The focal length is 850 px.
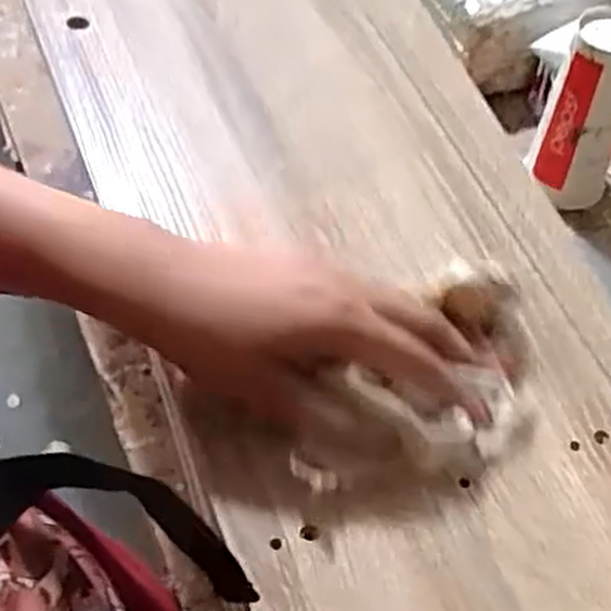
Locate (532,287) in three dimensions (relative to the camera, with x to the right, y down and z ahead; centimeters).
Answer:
(12.7, -0.9, 47.7)

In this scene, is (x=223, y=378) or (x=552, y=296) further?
(x=552, y=296)

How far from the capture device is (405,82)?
0.602 meters

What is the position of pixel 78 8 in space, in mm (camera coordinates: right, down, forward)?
(-151, -194, 623)

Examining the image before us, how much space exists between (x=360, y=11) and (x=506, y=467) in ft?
1.266

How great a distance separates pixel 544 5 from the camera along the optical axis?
0.966m

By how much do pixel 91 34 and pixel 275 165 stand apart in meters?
0.166

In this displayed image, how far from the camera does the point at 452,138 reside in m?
0.567

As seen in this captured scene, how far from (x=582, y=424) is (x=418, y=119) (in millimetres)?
245

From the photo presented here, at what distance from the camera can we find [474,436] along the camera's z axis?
0.391 metres

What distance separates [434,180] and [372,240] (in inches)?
2.49

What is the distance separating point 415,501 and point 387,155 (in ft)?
0.799

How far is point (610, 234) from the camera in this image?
0.869 m

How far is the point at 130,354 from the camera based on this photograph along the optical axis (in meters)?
0.736

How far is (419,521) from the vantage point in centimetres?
37.5

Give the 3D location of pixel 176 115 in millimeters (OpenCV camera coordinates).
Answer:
(-80, -116, 570)

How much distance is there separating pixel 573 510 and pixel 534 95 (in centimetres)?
67.4

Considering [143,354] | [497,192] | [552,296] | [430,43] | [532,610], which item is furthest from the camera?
[143,354]

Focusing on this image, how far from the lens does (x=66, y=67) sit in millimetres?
574

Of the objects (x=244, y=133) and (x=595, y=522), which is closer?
(x=595, y=522)

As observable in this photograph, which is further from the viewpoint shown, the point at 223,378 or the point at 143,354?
the point at 143,354

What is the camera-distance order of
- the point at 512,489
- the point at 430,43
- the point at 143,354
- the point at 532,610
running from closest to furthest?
the point at 532,610, the point at 512,489, the point at 430,43, the point at 143,354

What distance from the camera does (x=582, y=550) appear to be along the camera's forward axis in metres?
0.374
